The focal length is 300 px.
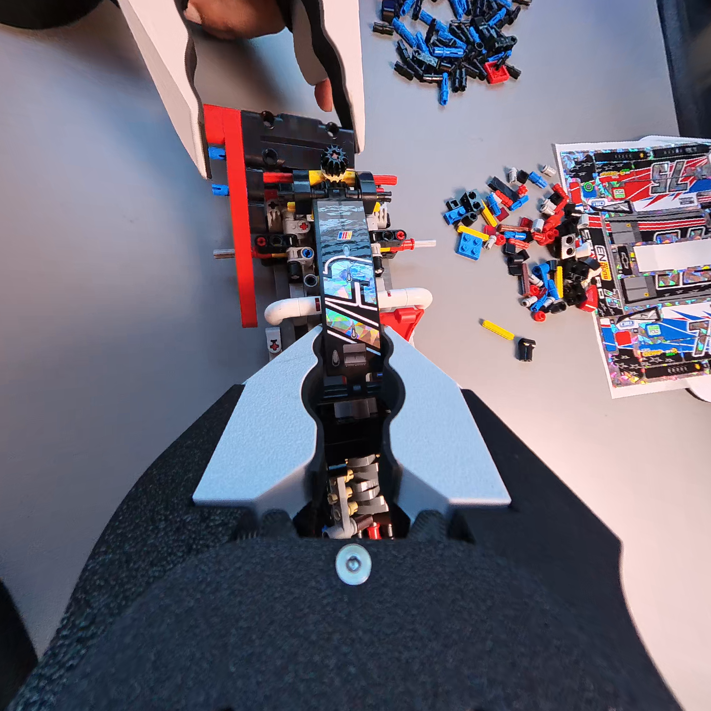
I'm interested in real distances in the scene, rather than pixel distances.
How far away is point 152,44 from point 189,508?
174mm

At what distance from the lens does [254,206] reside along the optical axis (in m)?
0.147

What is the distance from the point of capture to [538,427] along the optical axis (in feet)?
0.674

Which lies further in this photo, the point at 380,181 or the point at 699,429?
the point at 699,429

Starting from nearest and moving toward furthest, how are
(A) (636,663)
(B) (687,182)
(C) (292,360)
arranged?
(A) (636,663)
(C) (292,360)
(B) (687,182)

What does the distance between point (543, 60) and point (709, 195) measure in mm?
178

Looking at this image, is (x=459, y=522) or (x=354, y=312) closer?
(x=459, y=522)

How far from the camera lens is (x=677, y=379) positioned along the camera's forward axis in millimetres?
225

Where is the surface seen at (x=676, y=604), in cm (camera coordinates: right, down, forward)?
(21.8, 16.9, 20.2)

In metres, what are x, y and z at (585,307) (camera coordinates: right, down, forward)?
(0.170, -0.035, 0.220)

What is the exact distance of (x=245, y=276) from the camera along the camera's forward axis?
0.487 ft

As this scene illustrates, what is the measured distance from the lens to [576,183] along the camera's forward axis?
0.239m

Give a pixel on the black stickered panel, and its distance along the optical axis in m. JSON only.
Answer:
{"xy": [348, 276], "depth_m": 0.127}

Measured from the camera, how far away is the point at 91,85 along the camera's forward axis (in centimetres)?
18.8

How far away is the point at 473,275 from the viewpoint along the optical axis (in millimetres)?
214

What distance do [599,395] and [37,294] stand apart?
0.363 metres

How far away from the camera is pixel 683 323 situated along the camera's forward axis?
0.231m

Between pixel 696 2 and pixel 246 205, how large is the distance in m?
0.504
